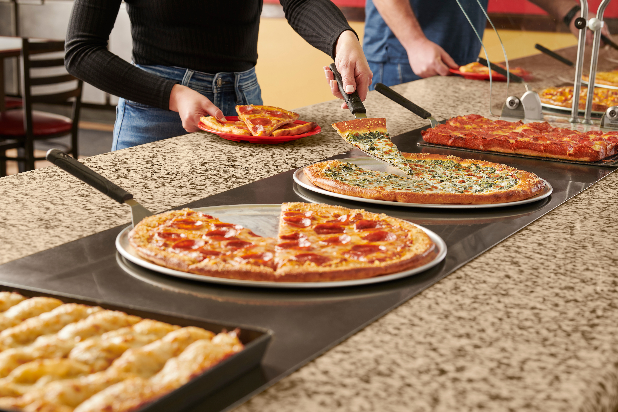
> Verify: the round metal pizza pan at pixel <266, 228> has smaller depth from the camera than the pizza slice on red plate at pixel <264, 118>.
Yep
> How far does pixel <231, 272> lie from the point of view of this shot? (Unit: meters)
1.056
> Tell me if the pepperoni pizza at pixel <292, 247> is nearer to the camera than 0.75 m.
Nope
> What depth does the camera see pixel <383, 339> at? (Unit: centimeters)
99.2
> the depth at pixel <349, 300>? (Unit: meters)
1.047
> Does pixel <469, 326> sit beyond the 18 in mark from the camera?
Yep
